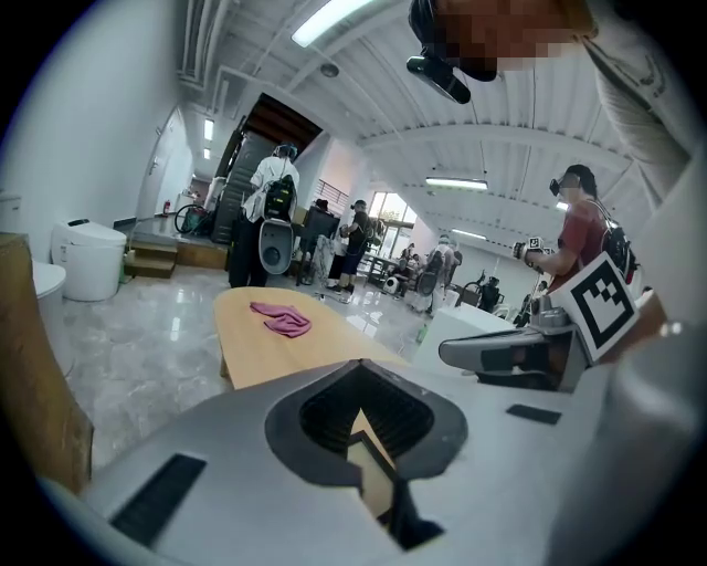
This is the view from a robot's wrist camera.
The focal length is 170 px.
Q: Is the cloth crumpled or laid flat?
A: Crumpled
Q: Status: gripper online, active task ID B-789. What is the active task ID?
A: B-789
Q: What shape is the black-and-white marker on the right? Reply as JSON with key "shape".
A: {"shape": "square"}
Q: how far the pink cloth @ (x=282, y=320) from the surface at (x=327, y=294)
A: It comes to 1.92 m.
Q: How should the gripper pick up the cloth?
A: Pinch a raised fold of the fabric and lift it gently straight up.
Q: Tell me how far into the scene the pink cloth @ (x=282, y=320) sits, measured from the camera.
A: Around 0.51 m.
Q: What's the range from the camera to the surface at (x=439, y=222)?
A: About 4.88 m.
